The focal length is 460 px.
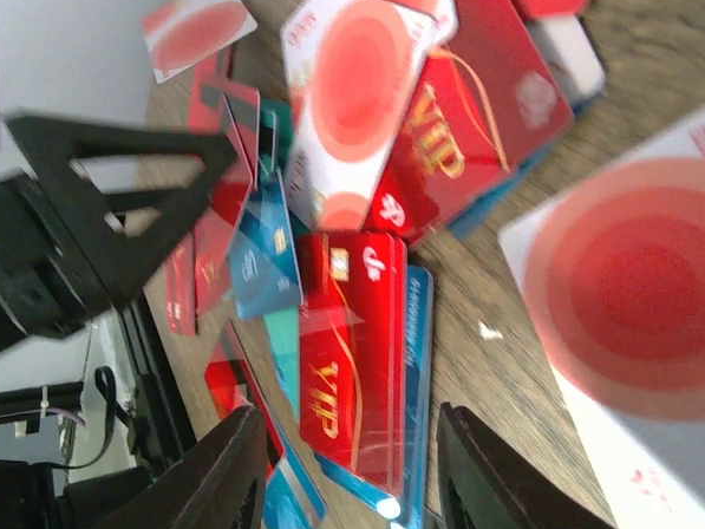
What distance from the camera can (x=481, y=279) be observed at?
129 millimetres

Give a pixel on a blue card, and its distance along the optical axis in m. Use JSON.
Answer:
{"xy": [419, 338], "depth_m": 0.143}

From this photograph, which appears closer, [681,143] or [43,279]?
[681,143]

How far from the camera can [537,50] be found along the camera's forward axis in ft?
0.36

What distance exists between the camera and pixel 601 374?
10.4 cm

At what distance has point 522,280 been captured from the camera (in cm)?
11.9

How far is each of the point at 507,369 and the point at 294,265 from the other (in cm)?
8.9

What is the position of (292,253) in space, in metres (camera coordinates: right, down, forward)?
(-0.024, -0.004, 0.180)

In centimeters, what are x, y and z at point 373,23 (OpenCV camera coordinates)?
(0.7, -8.0, 15.3)

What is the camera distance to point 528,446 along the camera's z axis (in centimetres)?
11.8

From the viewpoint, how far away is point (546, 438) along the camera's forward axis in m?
0.11

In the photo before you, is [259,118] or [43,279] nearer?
[43,279]

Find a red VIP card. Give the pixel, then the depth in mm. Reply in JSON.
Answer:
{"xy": [352, 373], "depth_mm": 166}

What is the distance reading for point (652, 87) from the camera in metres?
0.10

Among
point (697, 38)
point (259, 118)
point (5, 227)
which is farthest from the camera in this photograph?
point (259, 118)

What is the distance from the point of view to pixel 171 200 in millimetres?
179

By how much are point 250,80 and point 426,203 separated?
14.3 centimetres

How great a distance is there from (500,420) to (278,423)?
0.12 metres
